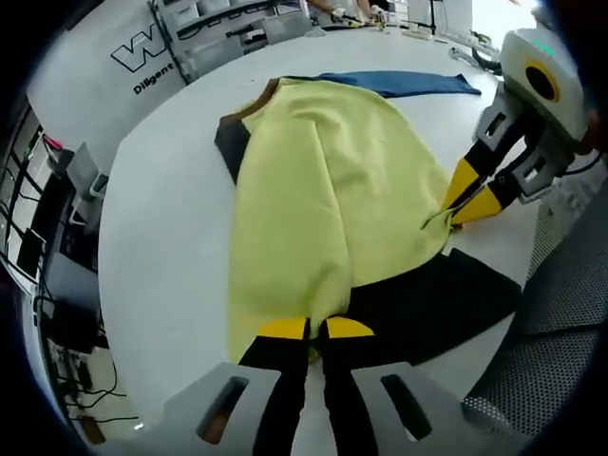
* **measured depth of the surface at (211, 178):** 22 centimeters.
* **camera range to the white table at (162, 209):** 22 centimeters.
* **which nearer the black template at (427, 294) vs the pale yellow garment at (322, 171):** The black template.
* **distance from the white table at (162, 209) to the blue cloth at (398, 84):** 42 centimeters.
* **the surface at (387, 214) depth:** 15 centimeters.
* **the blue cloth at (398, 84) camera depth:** 26 centimeters.
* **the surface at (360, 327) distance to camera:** 9 centimeters.
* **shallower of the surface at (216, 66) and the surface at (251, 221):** The surface at (251, 221).
